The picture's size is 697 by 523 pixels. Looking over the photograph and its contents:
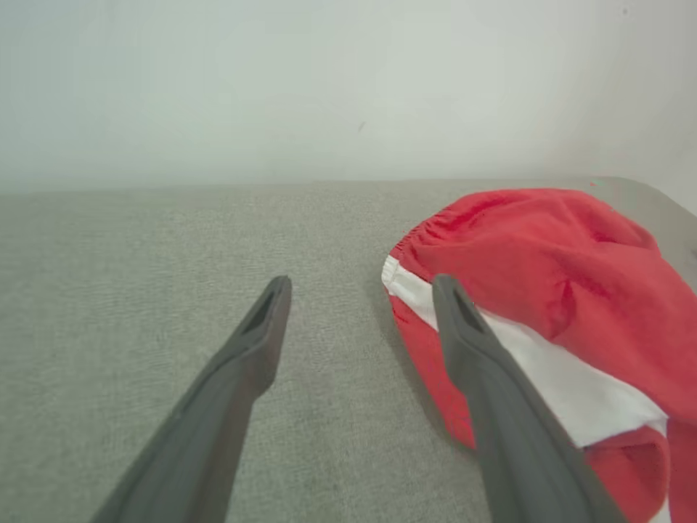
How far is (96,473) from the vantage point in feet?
0.49

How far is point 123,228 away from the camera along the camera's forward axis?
0.27m

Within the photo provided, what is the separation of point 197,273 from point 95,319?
0.07 meters

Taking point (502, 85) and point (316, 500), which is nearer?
point (316, 500)

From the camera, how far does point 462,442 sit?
0.19 meters

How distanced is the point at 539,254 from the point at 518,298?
0.02 meters

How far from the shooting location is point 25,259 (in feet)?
0.75

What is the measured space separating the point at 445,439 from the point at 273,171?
0.41m

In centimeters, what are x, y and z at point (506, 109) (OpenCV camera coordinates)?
(25.1, -24.3, 55.8)

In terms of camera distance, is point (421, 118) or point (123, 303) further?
point (421, 118)

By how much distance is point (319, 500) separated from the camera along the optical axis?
0.16 metres

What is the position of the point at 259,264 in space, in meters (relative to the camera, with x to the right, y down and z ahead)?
(-0.065, 0.002, 0.260)

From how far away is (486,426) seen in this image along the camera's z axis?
69mm

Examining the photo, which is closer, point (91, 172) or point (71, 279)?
point (71, 279)

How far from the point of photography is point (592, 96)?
1.954ft

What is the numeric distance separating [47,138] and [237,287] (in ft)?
1.06

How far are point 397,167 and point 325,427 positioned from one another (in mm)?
458

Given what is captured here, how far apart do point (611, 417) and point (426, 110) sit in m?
0.47

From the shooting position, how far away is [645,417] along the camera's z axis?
0.455ft

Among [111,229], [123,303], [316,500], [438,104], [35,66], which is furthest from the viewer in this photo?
[438,104]

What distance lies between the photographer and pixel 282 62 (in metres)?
0.41

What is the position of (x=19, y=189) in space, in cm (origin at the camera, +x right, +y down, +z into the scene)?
(-37.9, -8.3, 40.0)

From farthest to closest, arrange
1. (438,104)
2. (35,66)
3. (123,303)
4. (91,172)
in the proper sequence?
(438,104)
(91,172)
(35,66)
(123,303)
